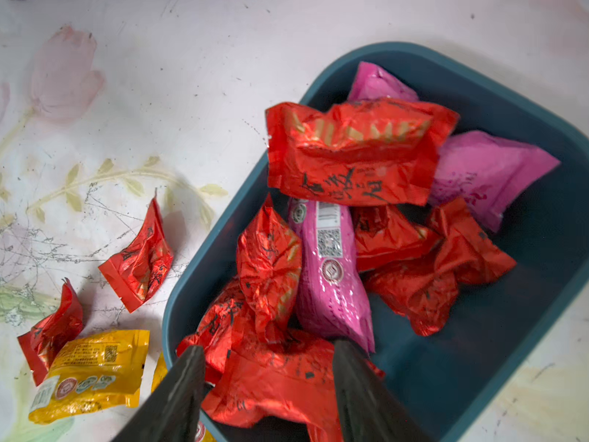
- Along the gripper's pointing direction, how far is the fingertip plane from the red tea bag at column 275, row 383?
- 1.8 centimeters
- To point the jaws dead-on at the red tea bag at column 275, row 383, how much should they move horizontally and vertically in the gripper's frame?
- right by 0.4 centimeters / down by 4.3 centimeters
